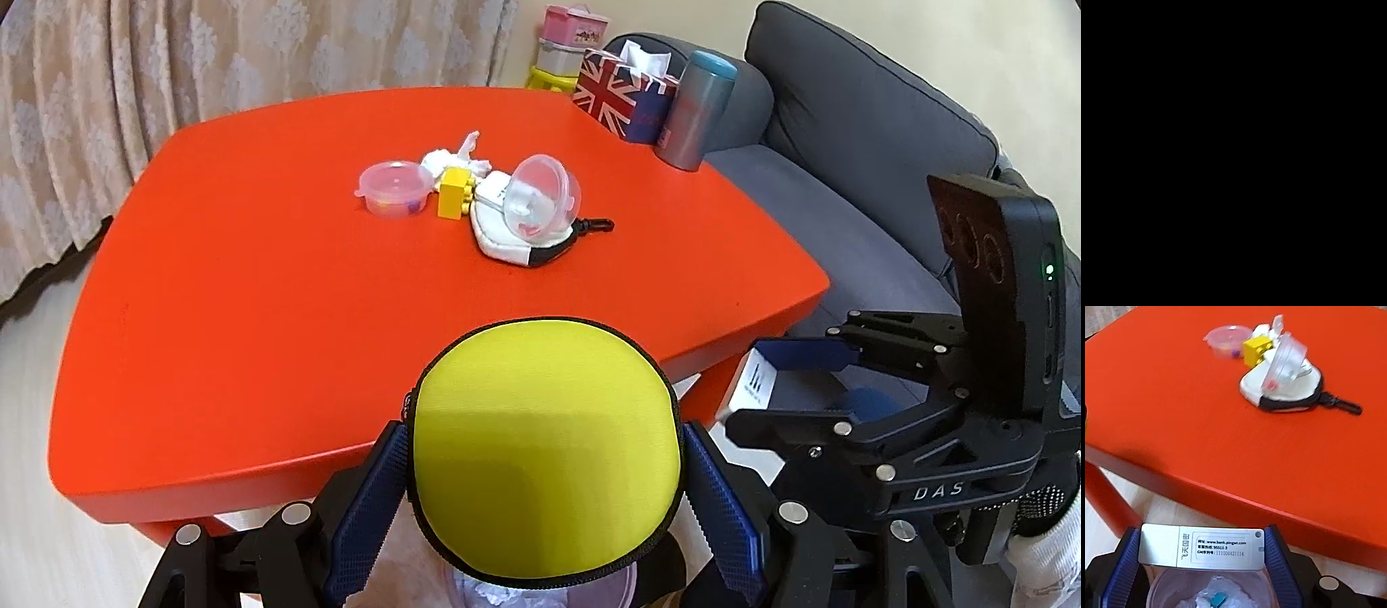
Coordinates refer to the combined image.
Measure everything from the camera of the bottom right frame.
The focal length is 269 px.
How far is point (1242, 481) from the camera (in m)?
0.208
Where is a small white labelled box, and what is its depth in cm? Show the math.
Position in the image: (1200, 547)
Edges: (1201, 569), (1203, 526)
Apparent size = √((1203 − 1201)² + (569 − 526)²) = 43 px
Actual size ≈ 1.9 cm
Depth = focal length × actual size / apparent size = 269 × 1.9 / 43 = 11.9 cm
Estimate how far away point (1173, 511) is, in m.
0.733
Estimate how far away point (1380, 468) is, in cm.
19.2
